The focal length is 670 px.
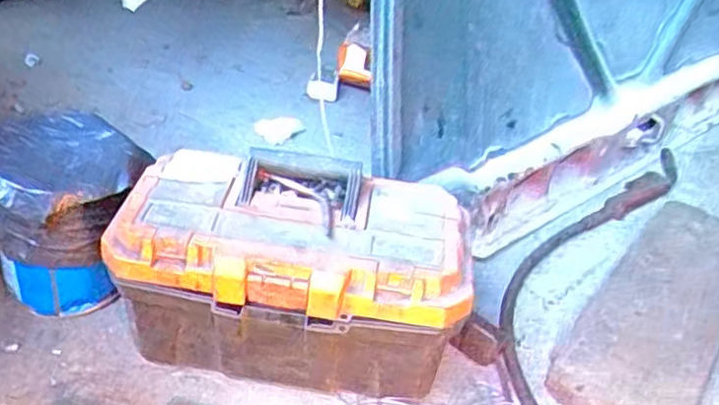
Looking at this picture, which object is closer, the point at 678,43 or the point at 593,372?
the point at 593,372

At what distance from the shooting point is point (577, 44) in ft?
3.529

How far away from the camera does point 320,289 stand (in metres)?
0.663

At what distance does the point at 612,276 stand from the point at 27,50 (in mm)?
1217

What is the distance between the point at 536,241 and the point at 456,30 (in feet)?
1.257

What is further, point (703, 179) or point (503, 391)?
point (703, 179)

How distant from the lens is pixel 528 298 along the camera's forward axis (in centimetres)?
95.9

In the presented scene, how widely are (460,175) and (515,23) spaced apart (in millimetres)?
229

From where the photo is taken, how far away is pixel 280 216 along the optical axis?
2.338 feet

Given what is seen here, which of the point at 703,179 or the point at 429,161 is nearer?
the point at 429,161

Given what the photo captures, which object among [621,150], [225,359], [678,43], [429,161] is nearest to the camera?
[225,359]

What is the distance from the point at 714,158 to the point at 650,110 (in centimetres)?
25.2

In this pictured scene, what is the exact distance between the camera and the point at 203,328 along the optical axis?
0.719 metres

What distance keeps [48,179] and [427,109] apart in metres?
0.482

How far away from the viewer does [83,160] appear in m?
0.793

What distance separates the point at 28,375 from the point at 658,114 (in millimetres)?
1094

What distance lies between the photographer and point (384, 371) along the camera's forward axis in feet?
2.416

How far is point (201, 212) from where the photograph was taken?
2.328 feet

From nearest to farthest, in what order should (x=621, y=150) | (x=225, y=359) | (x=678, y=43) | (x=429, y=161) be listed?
(x=225, y=359) → (x=429, y=161) → (x=621, y=150) → (x=678, y=43)

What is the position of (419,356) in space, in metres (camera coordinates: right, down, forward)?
(0.064, 0.165, 0.712)

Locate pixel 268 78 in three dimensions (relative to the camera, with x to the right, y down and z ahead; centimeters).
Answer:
(-19.9, -27.0, 145.6)

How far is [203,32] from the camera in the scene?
1.559m

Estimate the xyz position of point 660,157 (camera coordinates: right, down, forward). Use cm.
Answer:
(56.6, -8.4, 130.4)
